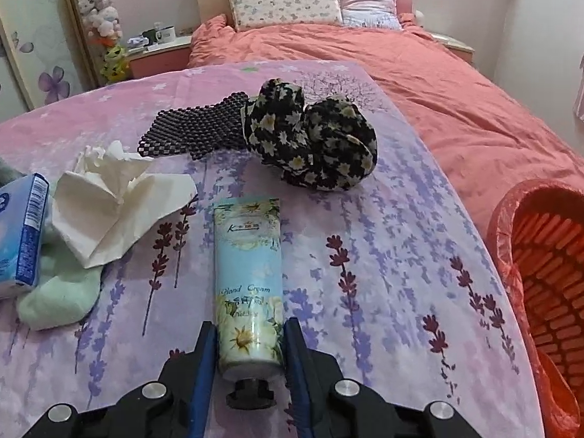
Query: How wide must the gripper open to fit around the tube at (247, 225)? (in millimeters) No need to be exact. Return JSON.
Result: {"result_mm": 26}
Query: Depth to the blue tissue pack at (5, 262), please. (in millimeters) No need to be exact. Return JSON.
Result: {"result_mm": 137}
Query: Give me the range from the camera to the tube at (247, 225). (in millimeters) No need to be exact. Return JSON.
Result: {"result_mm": 142}
